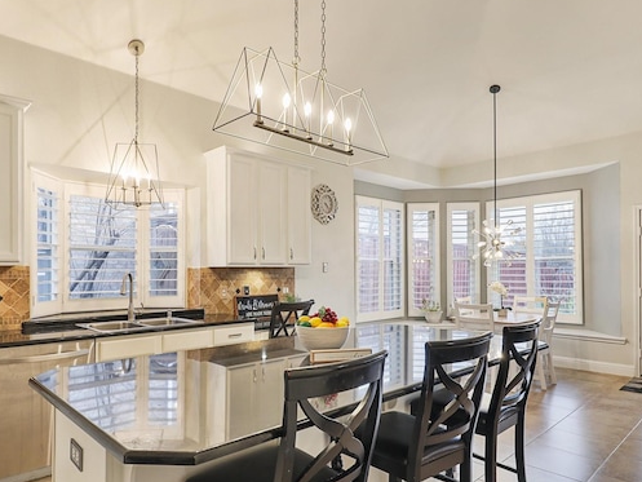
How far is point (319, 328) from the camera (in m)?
2.355
